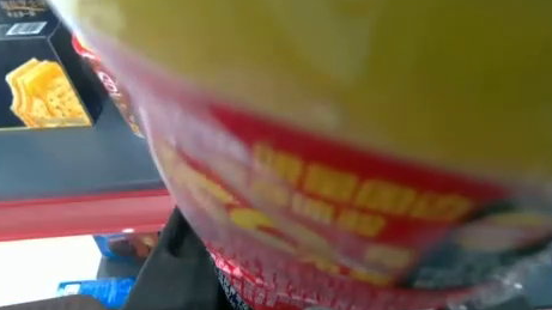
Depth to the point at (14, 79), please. 35.3 cm
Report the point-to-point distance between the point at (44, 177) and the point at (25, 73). 9.5 cm
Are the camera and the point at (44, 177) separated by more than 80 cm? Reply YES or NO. NO
